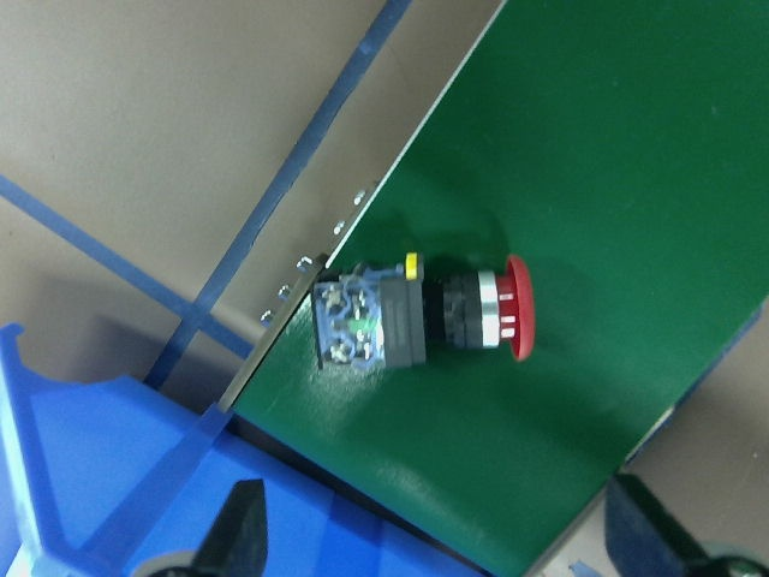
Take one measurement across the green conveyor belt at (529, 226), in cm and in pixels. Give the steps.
True span ~ 14.5 cm
Edges: (412, 146), (717, 354)
Span in pixels = sqrt((717 - 412)**2 + (354 - 146)**2) = 369 px
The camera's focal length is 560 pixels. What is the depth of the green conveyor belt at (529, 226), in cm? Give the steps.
Depth = focal length * true span / span in pixels = 560 * 14.5 / 369 = 22.0 cm
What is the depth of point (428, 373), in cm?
22.9
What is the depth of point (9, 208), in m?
0.298
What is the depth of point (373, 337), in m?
0.213
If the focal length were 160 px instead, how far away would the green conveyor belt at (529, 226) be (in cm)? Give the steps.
Depth = focal length * true span / span in pixels = 160 * 14.5 / 369 = 6.3 cm
